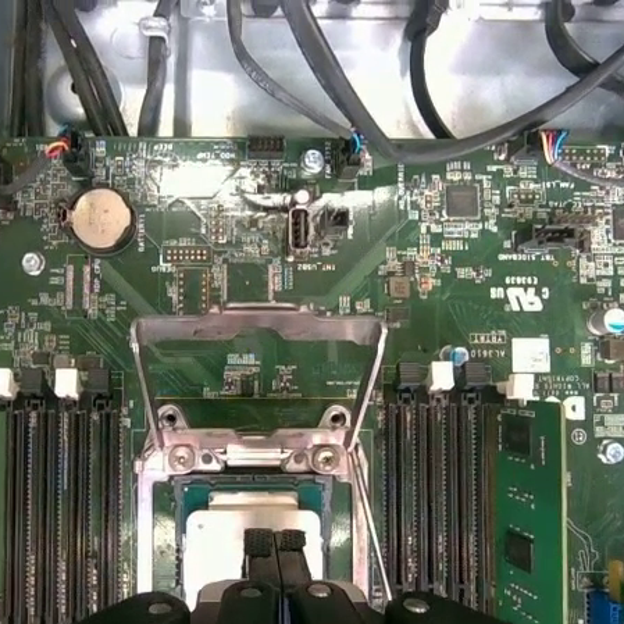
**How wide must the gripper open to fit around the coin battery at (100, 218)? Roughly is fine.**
1 inch

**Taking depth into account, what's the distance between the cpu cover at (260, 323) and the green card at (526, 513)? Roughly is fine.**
4 inches

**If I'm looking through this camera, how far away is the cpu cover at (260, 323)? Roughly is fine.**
7 inches

